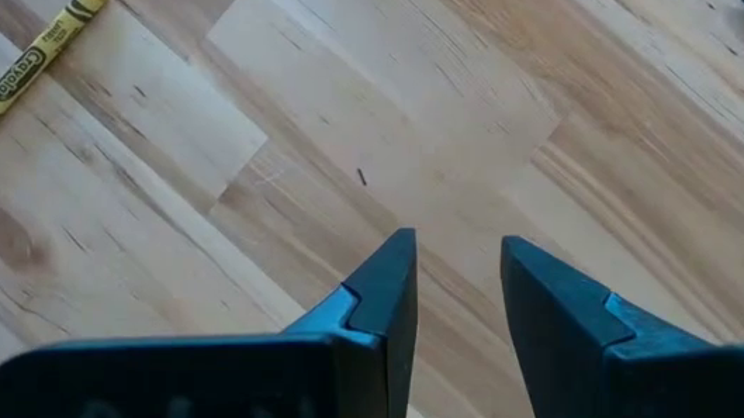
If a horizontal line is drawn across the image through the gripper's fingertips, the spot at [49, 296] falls below it.
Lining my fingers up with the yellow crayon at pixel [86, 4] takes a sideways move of 16 cm left.
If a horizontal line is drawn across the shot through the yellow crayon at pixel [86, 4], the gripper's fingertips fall below it.
